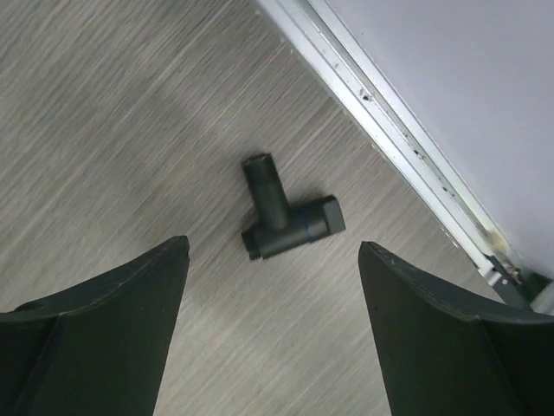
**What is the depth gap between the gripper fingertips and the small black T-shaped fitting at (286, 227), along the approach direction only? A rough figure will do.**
0.04 m more.

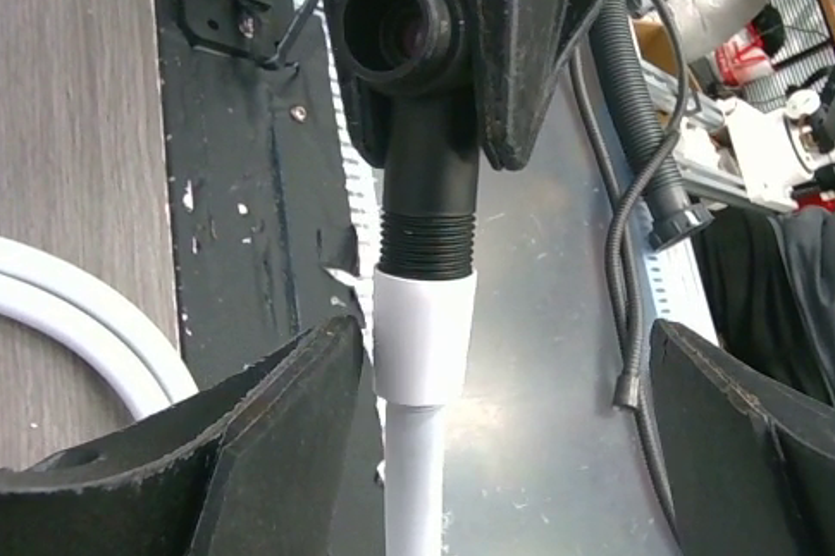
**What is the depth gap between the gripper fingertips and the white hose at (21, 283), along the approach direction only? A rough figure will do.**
0.07 m more.

